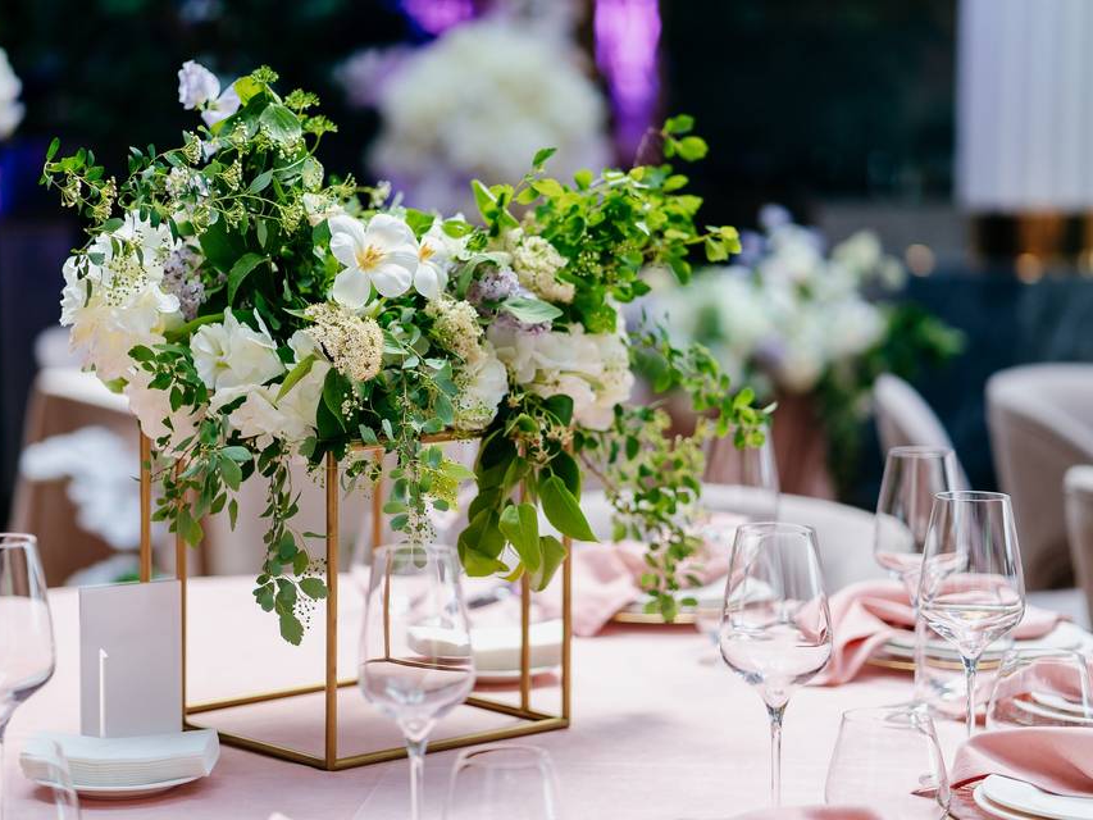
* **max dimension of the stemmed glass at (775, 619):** 0.2 m
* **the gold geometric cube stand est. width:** 0.3 m
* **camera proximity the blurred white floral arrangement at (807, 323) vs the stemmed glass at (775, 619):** the stemmed glass
